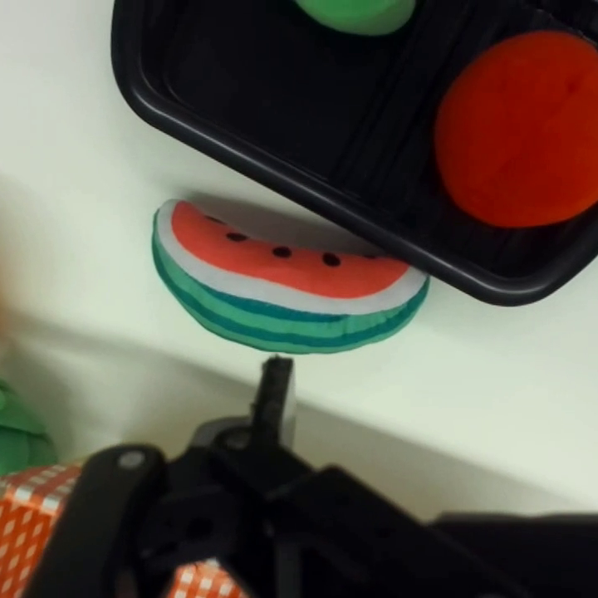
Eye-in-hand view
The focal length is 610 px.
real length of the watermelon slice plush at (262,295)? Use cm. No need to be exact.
12
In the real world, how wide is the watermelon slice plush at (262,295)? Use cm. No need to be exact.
5
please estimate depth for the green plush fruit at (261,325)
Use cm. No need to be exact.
26
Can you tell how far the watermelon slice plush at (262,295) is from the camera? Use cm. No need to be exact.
26
